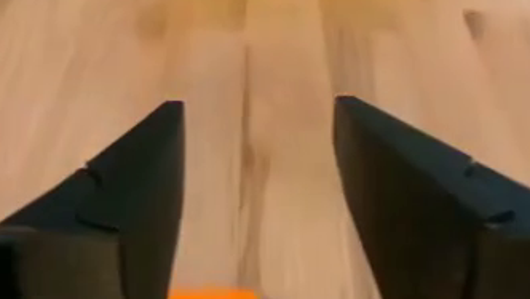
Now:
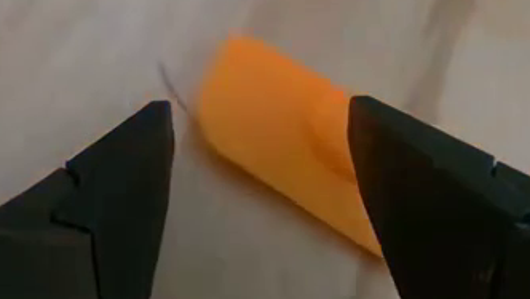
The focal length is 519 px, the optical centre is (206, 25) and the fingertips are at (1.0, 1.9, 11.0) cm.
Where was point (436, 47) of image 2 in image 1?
[249, 216]
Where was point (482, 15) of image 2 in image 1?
[277, 170]
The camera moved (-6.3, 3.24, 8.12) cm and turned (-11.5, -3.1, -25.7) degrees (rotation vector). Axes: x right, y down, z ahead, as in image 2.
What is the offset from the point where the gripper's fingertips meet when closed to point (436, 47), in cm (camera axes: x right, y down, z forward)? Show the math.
Match in image 1: (249, 216)
Lens distortion: small
Without the rotation = (249, 216) rotated by (11.5, 3.1, 25.7) degrees = (213, 114)
Shift in x = 213 - 436 = -223 px
Pixels from centre = 213 - 206 = 7 px
Depth = (focal length * move right - pixels from centre * move ahead) / shift = (519 * (-6.3) - 7 * 8.12) / (-223) = (-3269.7 - 56.84) / (-223) = -3326.54 / (-223) = 14.9 cm
Right of the camera = (x - centre x) * depth / focal length = (436 - 206) * 14.9 / 519 = 6.6 cm
Down from the camera = (y - centre y) * depth / focal length = (47 - 25) * 14.9 / 519 = 0.6 cm
From the fingertips = (right, down, depth) - fingertips = (6.6, 0.6, 14.9) - (1.0, 1.9, 11.0) = (5.6, -1.3, 3.9) cm
Between the fingers? no
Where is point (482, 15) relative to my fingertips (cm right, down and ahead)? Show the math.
Match in image 1: (277, 170)
Lens distortion: small
Without the rotation = (277, 170) rotated by (11.5, 3.1, 25.7) degrees = (256, 88)
Shift in x = 256 - 482 = -226 px
Pixels from centre = 256 - 206 = 50 px
Depth = (focal length * move right - pixels from centre * move ahead) / shift = (519 * (-6.3) - 50 * 8.12) / (-226) = (-3269.7 - 406) / (-226) = -3675.7 / (-226) = 16.3 cm
Right of the camera = (x - centre x) * depth / focal length = (482 - 206) * 16.3 / 519 = 8.7 cm
Down from the camera = (y - centre y) * depth / focal length = (15 - 25) * 16.3 / 519 = -0.3 cm
From the fingertips = (right, down, depth) - fingertips = (8.7, -0.3, 16.3) - (1.0, 1.9, 11.0) = (7.7, -2.2, 5.3) cm
Between the fingers? no
